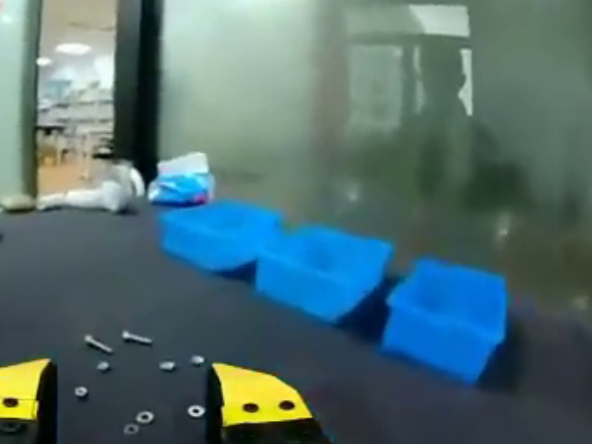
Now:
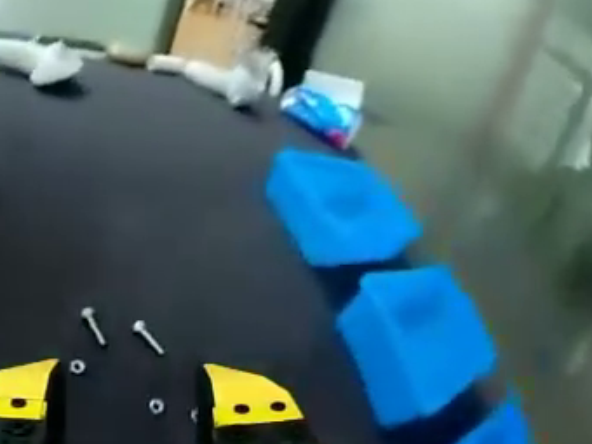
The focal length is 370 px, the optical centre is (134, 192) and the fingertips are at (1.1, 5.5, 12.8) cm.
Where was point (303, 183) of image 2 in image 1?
[191, 225]
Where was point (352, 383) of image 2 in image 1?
[292, 314]
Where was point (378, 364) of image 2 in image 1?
[302, 289]
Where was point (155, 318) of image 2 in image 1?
[133, 330]
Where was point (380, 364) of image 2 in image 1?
[304, 289]
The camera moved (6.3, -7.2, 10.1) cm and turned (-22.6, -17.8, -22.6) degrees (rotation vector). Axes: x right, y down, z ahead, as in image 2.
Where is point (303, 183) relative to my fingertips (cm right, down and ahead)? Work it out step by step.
In image 1: (191, 225)
Lens distortion: noticeable, but triangulation still works here
With the camera's turn undone = (191, 225) rotated by (22.6, 17.8, 22.6) degrees = (332, 122)
Shift in y = 122 - 183 = -61 px
Pixels from centre = 122 - 192 = -70 px
Depth = (focal length * move down - pixels from centre * move ahead) / shift = (370 * (-7.2) - (-70) * 10.1) / (-61) = (-2664 - (-707)) / (-61) = -1957 / (-61) = 32.1 cm
Right of the camera ≈ 15.9 cm
Down from the camera ≈ -0.9 cm
From the fingertips = (right, down, depth) - fingertips = (15.9, -0.9, 32.1) - (1.1, 5.5, 12.8) = (14.8, -6.4, 19.3) cm
Between the fingers? no
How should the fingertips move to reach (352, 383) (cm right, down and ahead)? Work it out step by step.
In image 1: (292, 314)
Lens distortion: too large to triangulate
Depth ≈ 21.6 cm
Right of the camera ≈ 16.5 cm
Down from the camera ≈ 14.5 cm
From the fingertips = (right, down, depth) - fingertips = (16.5, 14.5, 21.6) - (1.1, 5.5, 12.8) = (15.4, 9.0, 8.8) cm
Between the fingers? no
